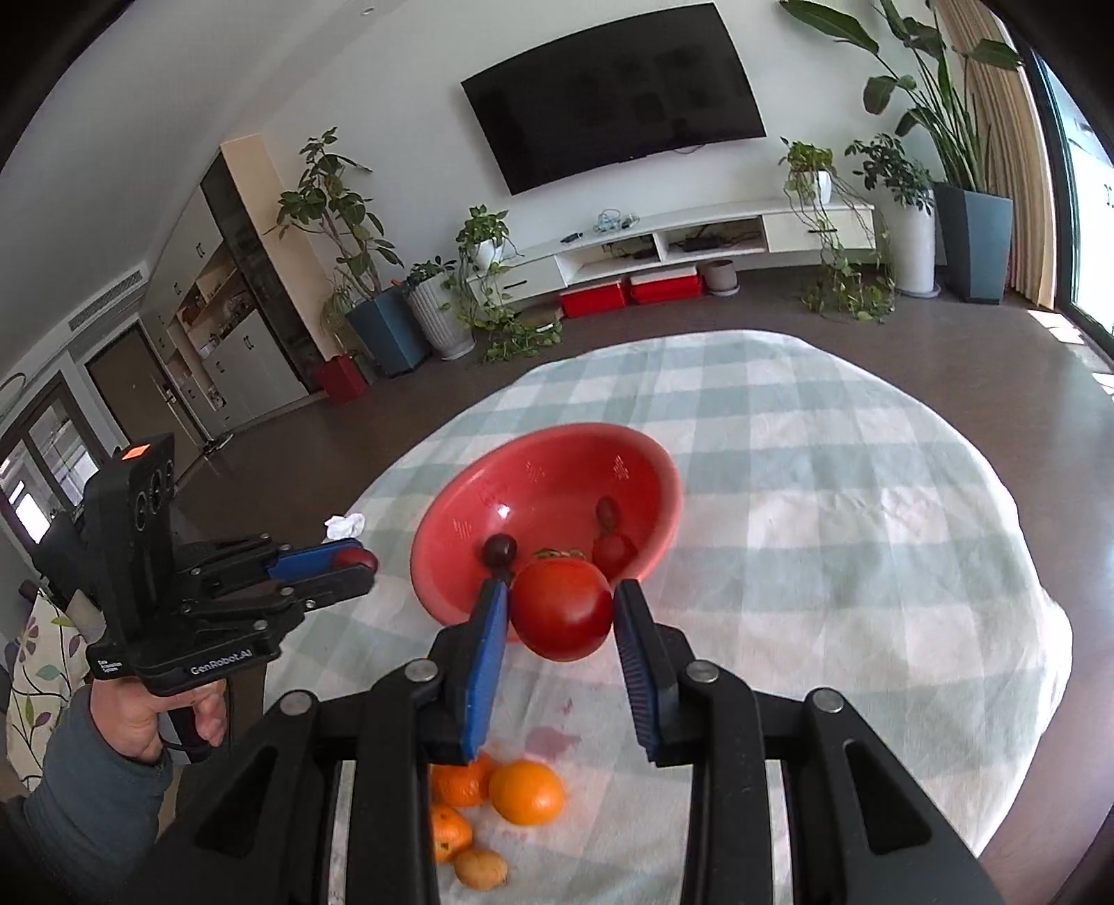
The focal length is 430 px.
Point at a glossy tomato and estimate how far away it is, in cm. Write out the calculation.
Pixel: (562, 611)
Edge pixels: (561, 557), (561, 661)
Size in the image = 661 − 557 = 104 px
Actual size ≈ 3.1 cm
Depth = focal length × actual size / size in the image = 430 × 3.1 / 104 = 12.8 cm
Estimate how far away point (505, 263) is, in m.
1.981
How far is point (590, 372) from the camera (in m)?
0.553
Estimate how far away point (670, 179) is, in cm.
167.5
